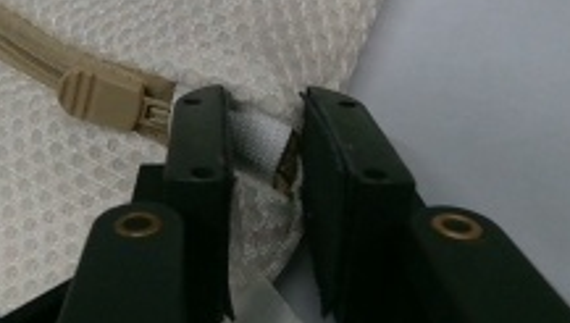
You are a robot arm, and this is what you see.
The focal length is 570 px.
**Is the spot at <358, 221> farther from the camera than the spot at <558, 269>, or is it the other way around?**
That would be the spot at <558, 269>.

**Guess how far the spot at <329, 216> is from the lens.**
Maybe 8.2 centimetres.

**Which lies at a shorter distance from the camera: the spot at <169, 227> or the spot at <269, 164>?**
That would be the spot at <169, 227>.

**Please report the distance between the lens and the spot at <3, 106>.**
It's 11.4 centimetres away.

